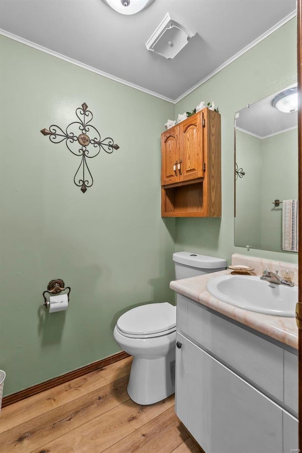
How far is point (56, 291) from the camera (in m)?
1.592
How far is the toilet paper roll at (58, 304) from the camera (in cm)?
153.1
